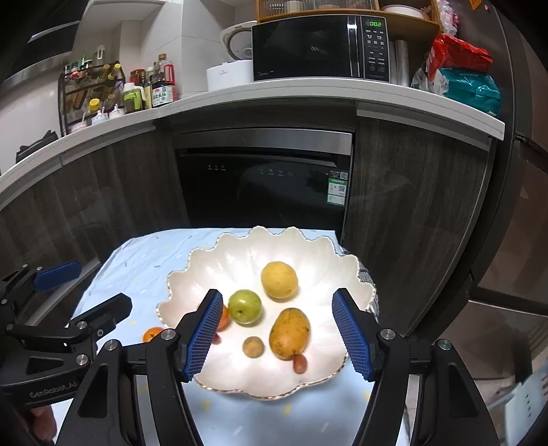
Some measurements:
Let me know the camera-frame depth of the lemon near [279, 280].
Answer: roughly 291 mm
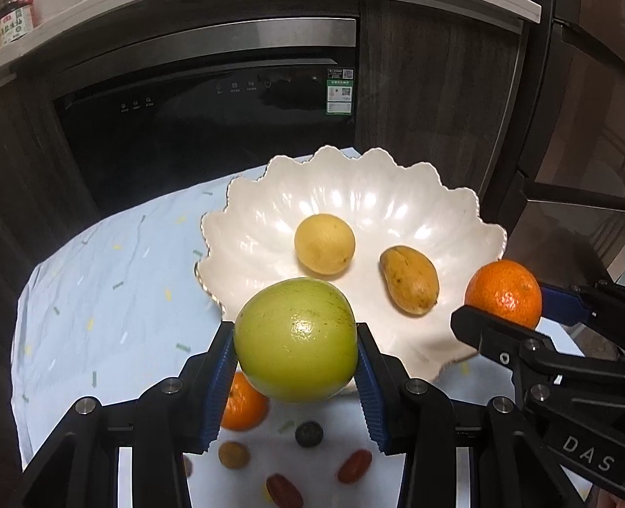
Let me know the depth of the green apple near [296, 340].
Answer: roughly 90 mm
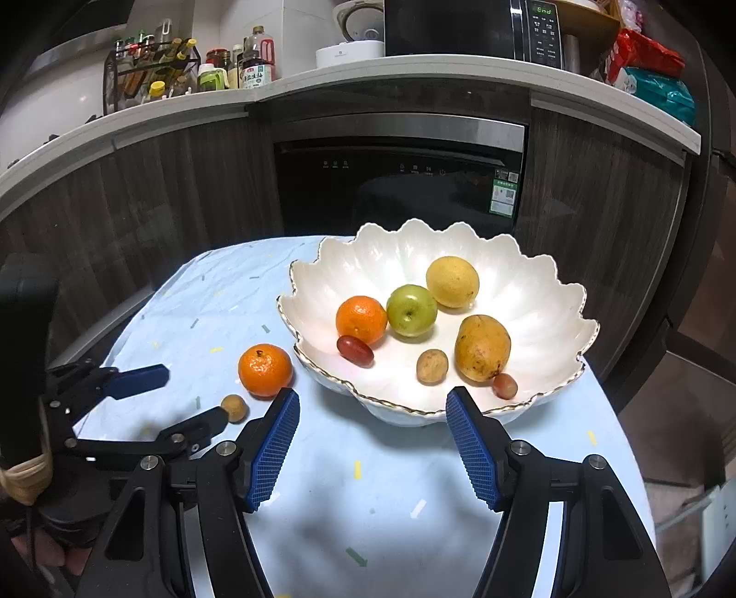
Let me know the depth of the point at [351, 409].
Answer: roughly 215 mm
